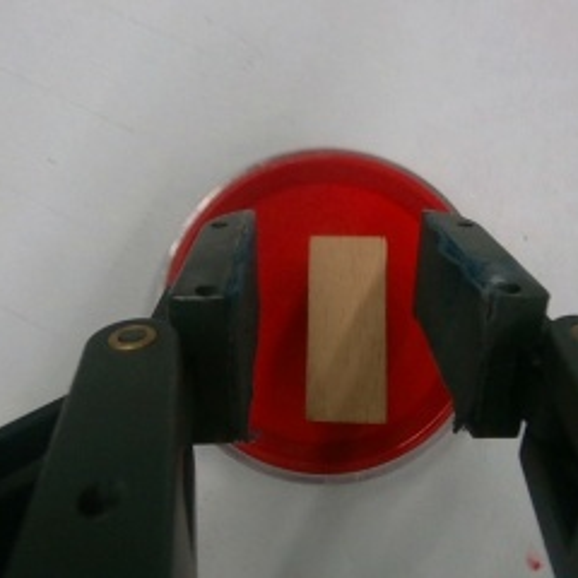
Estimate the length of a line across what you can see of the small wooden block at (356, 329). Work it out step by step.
Real size ≈ 1.4 cm
Endpoints: (307, 329), (384, 329)
Size in the image = 384 - 307 = 77 px
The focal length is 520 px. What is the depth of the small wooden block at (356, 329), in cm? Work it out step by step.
Distance = focal length × real size / size in the image = 520 × 1.4 / 77 = 9.5 cm
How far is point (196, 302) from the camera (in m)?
0.071
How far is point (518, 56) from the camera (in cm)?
14.6
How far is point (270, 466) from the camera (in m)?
0.117
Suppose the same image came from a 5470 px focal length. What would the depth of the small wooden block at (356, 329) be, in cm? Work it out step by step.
Distance = focal length × real size / size in the image = 5470 × 1.4 / 77 = 99.5 cm
